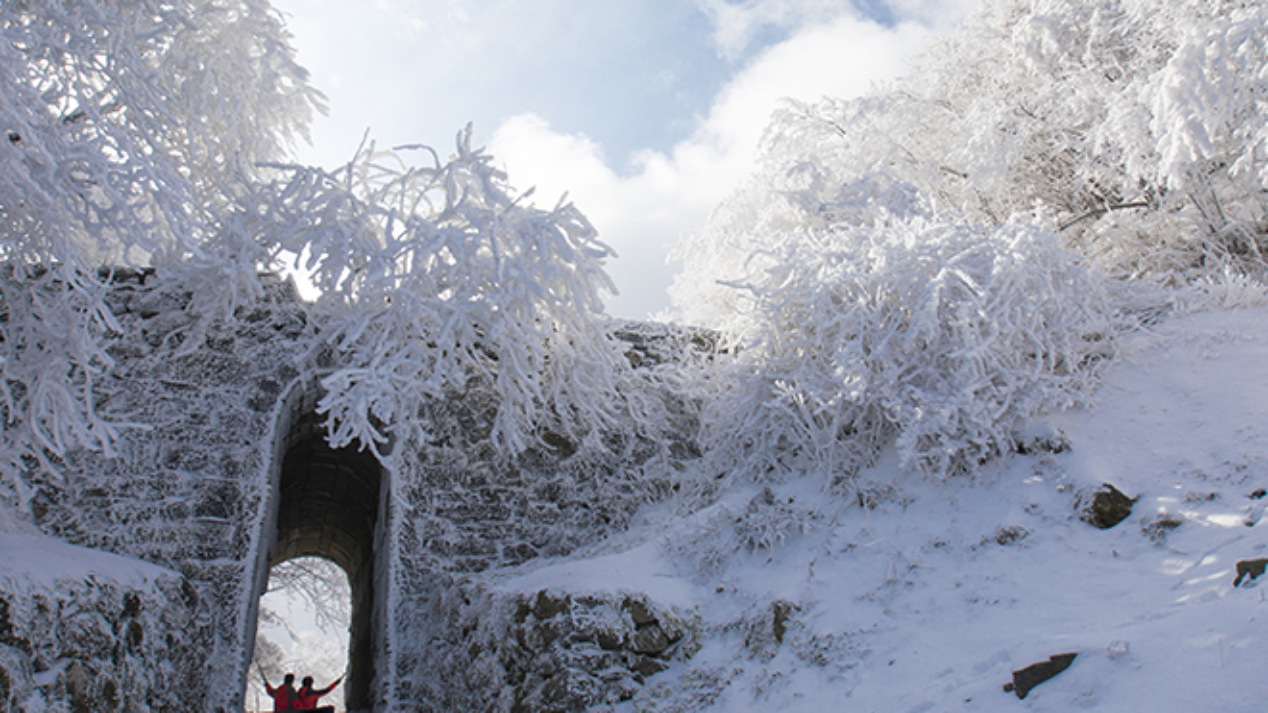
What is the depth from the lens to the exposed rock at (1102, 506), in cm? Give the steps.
Edge pixels: (1084, 492), (1124, 519)
Real size across the view ≈ 27.7 cm
Apparent size = √((1124 − 1084)² + (519 − 492)²) = 48 px
Focal length ≈ 790 px
Depth = focal length × real size / apparent size = 790 × 27.7 / 48 = 455.9 cm
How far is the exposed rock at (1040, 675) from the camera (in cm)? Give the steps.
Edge pixels: (1013, 693), (1074, 652)
Real size across the view ≈ 30.6 cm
Apparent size = √((1074 − 1013)² + (693 − 652)²) = 73 px
Depth = focal length × real size / apparent size = 790 × 30.6 / 73 = 331.2 cm
